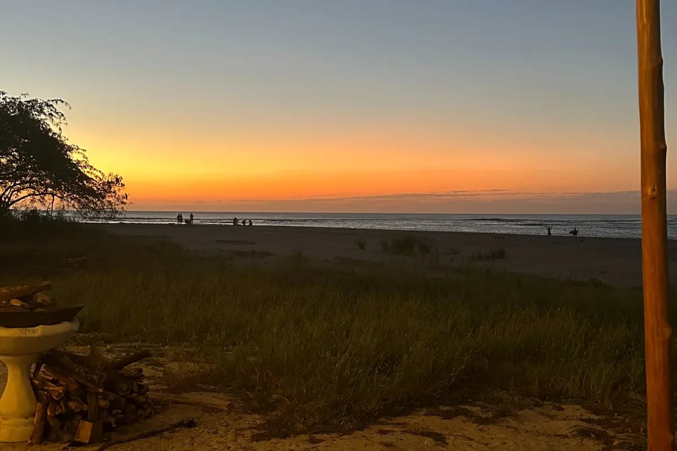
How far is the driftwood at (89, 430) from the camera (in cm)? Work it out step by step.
Edges: (75, 434), (102, 433)
Physical span ≈ 19.6 cm
Span in the image = sqrt((102 - 75)^2 + (434 - 433)^2) = 27 px
Focal length ≈ 590 px
Distance from the camera = focal length * physical span / span in the image = 590 * 19.6 / 27 = 428.3 cm
